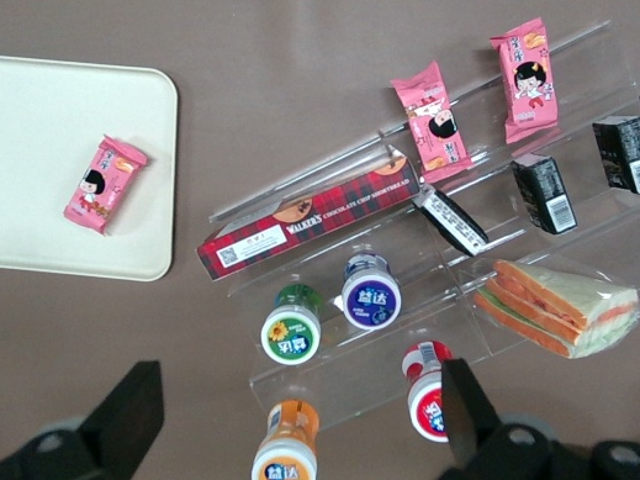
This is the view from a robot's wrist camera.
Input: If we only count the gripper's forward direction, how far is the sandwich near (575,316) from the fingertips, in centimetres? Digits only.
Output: 19.2
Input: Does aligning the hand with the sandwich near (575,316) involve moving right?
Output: yes
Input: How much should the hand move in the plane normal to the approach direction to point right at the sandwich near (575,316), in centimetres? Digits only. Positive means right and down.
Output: [18.7, 5.8]
